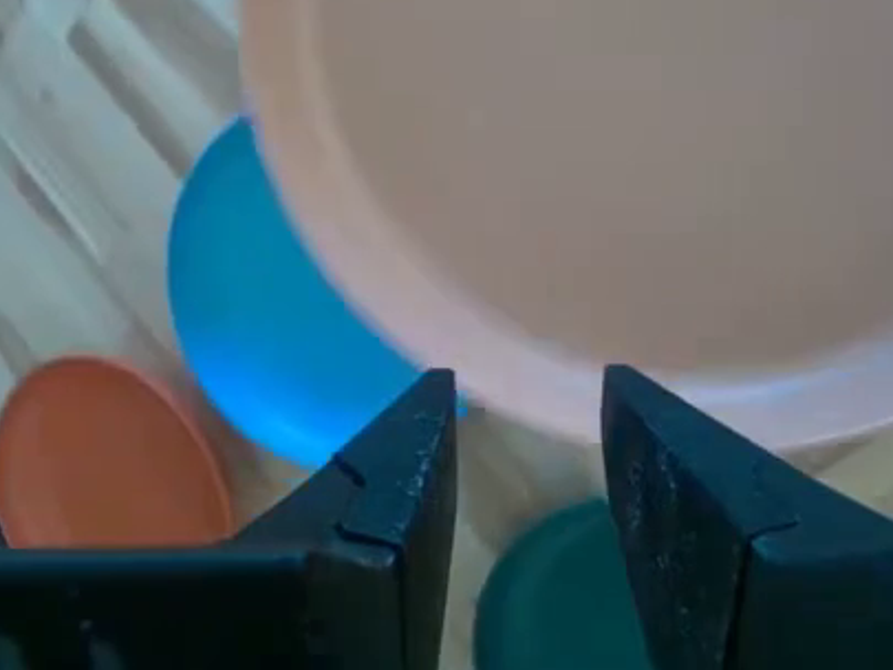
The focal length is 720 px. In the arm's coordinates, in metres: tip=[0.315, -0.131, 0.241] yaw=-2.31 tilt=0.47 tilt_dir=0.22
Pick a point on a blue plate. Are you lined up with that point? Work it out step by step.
Blue plate: at (296, 366)
Spot straight below the gripper: (604, 339)
Error right in the image ≈ -0.215 m
Error up in the image ≈ -0.063 m
Image right, in the arm's axes = (cos(yaw), sin(yaw)) = (cos(-2.31), sin(-2.31)) = (-0.674, -0.739)
Image up, in the arm's axes = (-sin(yaw), cos(yaw)) = (0.739, -0.674)
Move = error right × image right + error up × image up = -0.215 × (-0.674, -0.739) + (-0.063) × (0.739, -0.674) = (0.098, 0.201) m
Goal = tip + move = (0.315, -0.131) + (0.098, 0.201) = (0.413, 0.070) m
Length of the move = √(0.098² + 0.201²) = 0.224 m
Lined up (within 0.02 m)? 0.224 ≥ 0.02, so no
